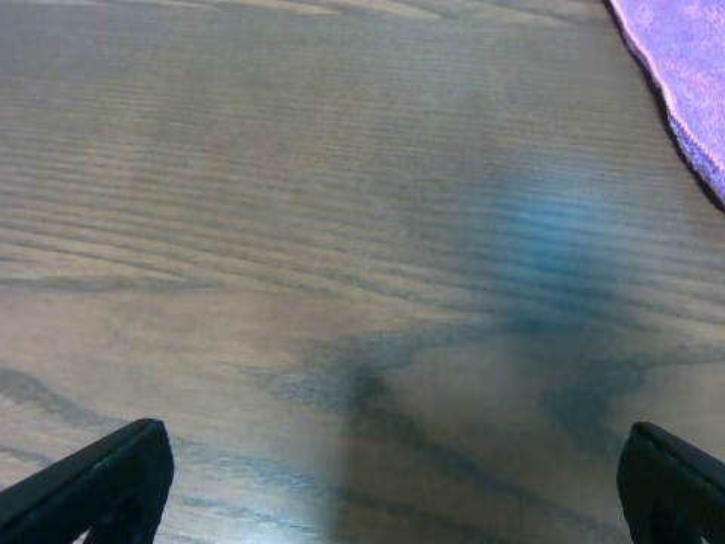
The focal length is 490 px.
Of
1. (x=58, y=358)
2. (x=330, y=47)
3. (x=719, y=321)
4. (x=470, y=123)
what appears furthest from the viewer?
(x=330, y=47)

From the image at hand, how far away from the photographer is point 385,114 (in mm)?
252

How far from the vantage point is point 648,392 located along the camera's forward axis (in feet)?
0.588

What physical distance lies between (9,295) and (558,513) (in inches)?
9.73

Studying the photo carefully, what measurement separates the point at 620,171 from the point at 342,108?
0.462 ft

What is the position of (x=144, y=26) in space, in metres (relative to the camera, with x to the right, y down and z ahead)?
(-0.132, -0.148, 0.302)

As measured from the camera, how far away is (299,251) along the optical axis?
222 mm

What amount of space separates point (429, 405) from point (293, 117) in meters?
0.162

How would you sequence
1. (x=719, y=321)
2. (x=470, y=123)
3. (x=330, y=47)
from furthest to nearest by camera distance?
(x=330, y=47) → (x=470, y=123) → (x=719, y=321)

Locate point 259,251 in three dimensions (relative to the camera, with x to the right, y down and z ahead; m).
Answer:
(-0.046, -0.009, 0.225)

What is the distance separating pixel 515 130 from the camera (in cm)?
23.9

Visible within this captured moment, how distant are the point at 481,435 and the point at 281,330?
90 mm

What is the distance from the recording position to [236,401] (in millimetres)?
196

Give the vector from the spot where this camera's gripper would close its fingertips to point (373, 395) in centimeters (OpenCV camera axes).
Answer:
(0.0, 1.4, 9.6)

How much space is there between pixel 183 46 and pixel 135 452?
0.269m

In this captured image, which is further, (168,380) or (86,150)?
(86,150)

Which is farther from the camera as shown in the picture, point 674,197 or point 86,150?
point 86,150

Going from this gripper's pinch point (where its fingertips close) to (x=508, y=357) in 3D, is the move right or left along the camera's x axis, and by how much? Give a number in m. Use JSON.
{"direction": "right", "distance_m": 0.053}

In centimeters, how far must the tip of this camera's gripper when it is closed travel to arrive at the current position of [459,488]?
9.4

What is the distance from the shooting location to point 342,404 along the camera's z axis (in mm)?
191

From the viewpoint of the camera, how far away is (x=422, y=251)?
0.216 m

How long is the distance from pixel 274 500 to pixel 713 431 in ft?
0.533

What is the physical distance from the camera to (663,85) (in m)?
0.238

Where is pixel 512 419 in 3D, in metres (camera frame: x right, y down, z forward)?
(0.057, 0.055, 0.181)

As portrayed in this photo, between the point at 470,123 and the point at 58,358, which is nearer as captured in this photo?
the point at 58,358

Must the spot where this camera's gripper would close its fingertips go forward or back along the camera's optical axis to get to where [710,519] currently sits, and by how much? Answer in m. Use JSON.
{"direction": "back", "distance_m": 0.029}

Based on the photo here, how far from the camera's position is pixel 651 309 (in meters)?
0.193
